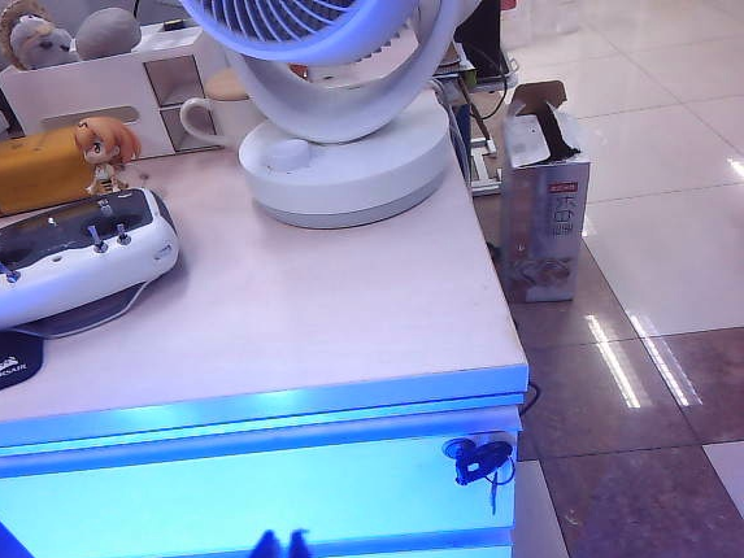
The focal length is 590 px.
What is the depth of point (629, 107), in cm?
234.7
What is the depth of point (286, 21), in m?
0.440
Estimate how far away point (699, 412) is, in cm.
122.4
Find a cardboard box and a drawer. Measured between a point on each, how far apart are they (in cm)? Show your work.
Cardboard box: at (545, 161), depth ≈ 132.7 cm
Drawer: at (373, 489), depth ≈ 45.8 cm
Difference in the image plane ≈ 64.5 cm
Depth difference = 132.7 − 45.8 = 86.9 cm
Straight-line distance = √(difference in the image plane² + depth difference²) = √(64.5² + 86.9²) = 108.2 cm
